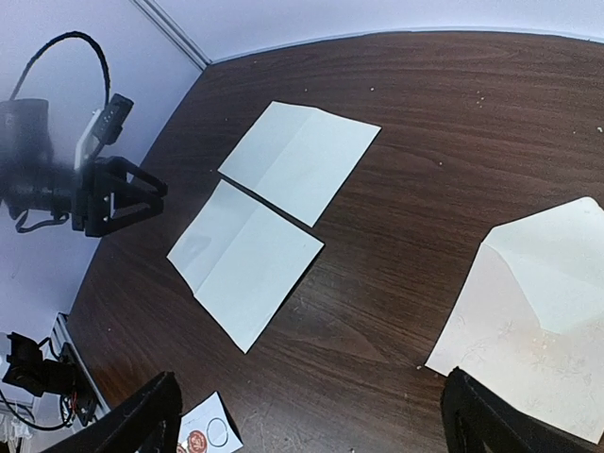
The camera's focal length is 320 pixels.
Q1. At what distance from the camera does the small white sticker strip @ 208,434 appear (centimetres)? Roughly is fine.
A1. 28cm

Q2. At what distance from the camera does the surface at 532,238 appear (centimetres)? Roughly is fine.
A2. 22cm

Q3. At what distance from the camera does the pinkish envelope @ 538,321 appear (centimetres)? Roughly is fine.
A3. 19cm

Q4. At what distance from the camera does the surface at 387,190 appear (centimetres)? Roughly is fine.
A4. 31cm

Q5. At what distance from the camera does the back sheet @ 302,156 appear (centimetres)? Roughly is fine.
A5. 39cm

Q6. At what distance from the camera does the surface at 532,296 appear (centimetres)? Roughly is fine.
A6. 20cm

